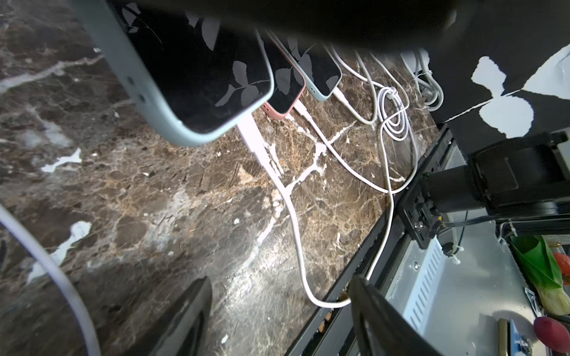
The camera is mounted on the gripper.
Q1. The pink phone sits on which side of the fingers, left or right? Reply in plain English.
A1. Right for the pink phone.

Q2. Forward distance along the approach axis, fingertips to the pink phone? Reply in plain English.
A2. Roughly 7.1 inches.

